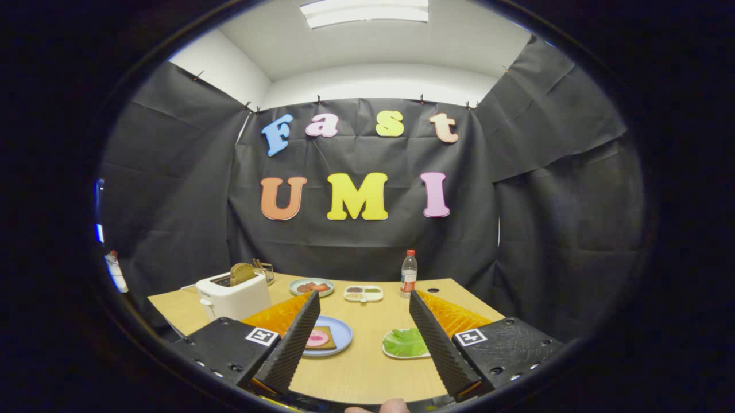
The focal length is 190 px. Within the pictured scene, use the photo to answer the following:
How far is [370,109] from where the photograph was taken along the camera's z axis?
1.142m

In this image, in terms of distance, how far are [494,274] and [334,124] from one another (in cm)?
156.0

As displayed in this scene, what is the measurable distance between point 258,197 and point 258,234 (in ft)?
0.950

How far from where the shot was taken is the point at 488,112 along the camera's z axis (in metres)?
0.906

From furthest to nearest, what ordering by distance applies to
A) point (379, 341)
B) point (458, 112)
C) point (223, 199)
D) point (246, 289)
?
point (458, 112) > point (223, 199) > point (379, 341) > point (246, 289)

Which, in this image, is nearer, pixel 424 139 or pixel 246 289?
pixel 246 289

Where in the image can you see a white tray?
(390, 351)

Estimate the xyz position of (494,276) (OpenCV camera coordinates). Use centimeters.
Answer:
(76.7, 48.5, 90.7)

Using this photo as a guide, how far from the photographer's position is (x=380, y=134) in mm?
1122

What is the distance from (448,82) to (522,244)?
5.963ft

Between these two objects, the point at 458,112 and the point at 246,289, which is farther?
the point at 458,112

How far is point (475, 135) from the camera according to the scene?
3.437ft

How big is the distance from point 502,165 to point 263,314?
1254 millimetres

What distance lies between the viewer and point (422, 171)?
1.080 meters

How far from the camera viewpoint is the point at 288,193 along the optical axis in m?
1.089

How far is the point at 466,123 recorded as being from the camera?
1.059m

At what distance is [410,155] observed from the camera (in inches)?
43.39

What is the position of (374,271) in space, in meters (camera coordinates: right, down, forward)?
(0.007, 0.403, 1.015)
